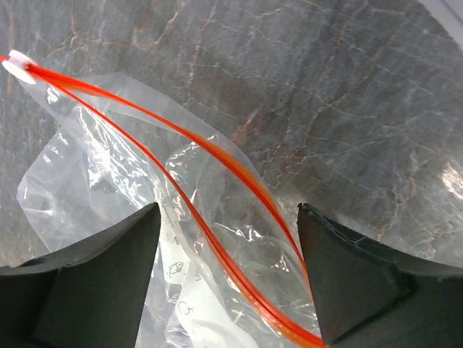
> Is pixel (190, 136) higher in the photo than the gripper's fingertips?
Yes.
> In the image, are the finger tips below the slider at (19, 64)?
Yes.
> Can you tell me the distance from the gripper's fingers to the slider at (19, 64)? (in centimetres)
Looks like 12.3 cm.
